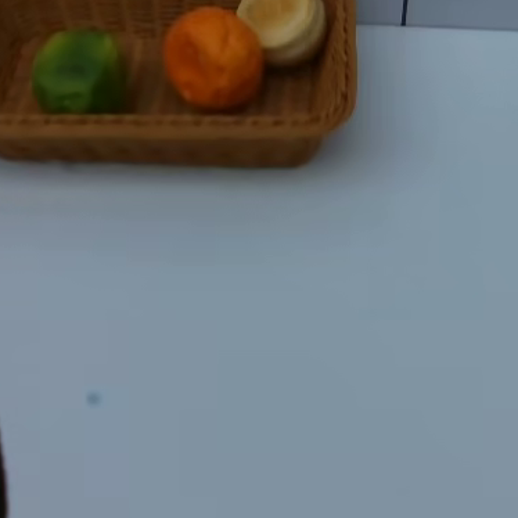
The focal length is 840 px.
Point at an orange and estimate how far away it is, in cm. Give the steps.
Pixel: (212, 50)
Edges: (213, 7), (213, 108)
Size in pixels = 108 - 7 = 101 px
Real size ≈ 7.1 cm
Depth = focal length × real size / size in pixels = 840 × 7.1 / 101 = 59.0 cm
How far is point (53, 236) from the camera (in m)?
0.563
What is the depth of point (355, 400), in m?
0.479
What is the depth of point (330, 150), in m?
0.616
